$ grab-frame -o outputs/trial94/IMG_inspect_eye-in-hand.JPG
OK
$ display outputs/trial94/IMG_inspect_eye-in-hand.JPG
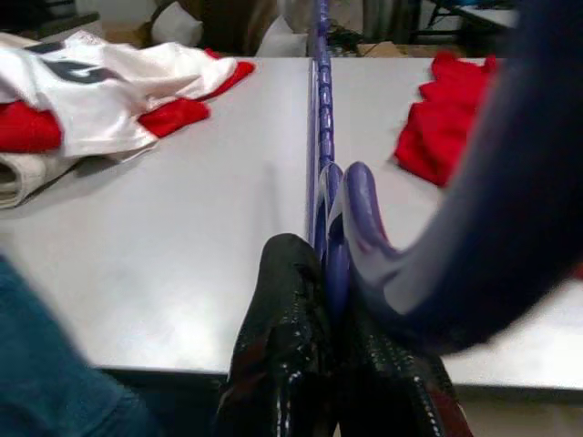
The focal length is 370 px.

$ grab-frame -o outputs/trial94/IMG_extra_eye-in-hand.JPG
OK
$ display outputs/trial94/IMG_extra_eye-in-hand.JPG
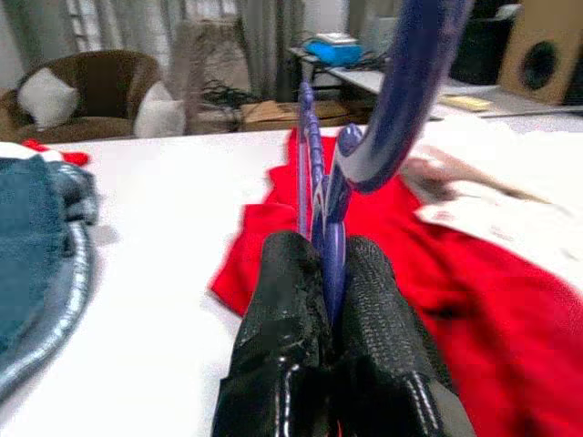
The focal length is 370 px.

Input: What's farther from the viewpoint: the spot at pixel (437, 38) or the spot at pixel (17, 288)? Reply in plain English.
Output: Looks like the spot at pixel (17, 288).
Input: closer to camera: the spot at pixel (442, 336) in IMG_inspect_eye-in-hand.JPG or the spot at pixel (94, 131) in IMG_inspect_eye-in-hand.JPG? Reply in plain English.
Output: The spot at pixel (442, 336) in IMG_inspect_eye-in-hand.JPG is the nearer one.
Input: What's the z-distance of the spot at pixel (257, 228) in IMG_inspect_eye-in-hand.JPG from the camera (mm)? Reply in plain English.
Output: The spot at pixel (257, 228) in IMG_inspect_eye-in-hand.JPG sits about 284mm away.
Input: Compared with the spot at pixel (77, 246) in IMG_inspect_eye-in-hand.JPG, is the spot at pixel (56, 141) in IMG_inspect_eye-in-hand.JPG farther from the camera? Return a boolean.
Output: True
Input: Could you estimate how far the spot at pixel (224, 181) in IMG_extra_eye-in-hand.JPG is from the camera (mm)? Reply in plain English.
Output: About 477mm.
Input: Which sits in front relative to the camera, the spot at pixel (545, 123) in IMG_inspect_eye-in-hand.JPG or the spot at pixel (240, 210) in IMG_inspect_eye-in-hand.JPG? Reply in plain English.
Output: The spot at pixel (545, 123) in IMG_inspect_eye-in-hand.JPG is nearer the lens.
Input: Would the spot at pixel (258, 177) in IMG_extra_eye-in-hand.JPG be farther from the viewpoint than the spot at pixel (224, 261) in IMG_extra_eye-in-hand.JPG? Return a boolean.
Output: True
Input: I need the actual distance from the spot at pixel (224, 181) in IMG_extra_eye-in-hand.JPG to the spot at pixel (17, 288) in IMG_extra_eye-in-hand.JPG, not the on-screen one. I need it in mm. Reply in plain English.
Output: About 258mm apart.
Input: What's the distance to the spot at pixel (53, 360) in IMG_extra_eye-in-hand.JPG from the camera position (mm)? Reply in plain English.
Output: About 235mm.
